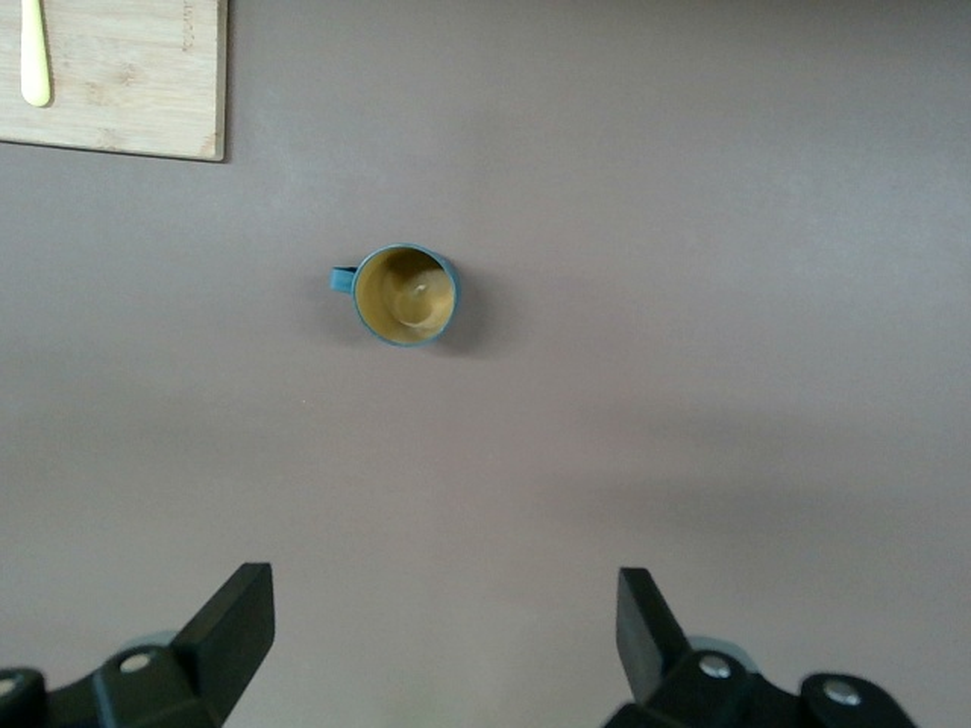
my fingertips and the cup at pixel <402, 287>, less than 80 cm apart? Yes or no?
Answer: yes
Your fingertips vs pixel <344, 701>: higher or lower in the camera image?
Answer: higher
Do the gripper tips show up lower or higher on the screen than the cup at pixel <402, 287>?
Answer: lower
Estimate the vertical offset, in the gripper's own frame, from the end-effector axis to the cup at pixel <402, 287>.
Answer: up by 8.8 cm
